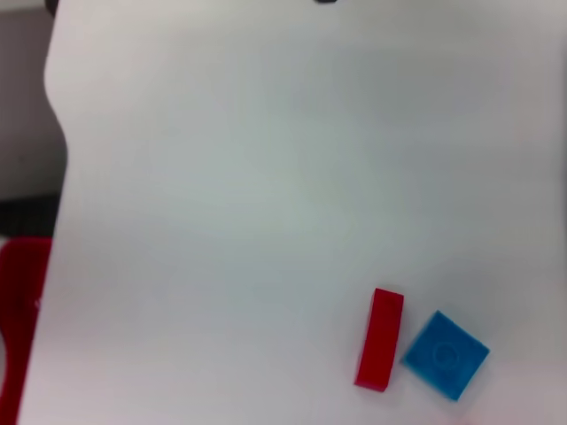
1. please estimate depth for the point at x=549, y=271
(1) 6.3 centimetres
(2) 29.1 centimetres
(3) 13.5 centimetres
(2)
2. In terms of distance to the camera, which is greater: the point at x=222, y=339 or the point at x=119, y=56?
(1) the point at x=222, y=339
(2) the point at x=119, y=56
(2)
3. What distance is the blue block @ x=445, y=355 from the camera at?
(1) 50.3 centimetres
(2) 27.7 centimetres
(2)
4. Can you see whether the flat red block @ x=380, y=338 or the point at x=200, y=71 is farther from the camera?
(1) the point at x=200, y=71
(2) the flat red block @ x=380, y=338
(1)
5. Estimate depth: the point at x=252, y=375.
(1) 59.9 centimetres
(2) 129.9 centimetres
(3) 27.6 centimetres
(3)
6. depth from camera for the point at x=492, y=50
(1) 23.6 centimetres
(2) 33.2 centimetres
(2)
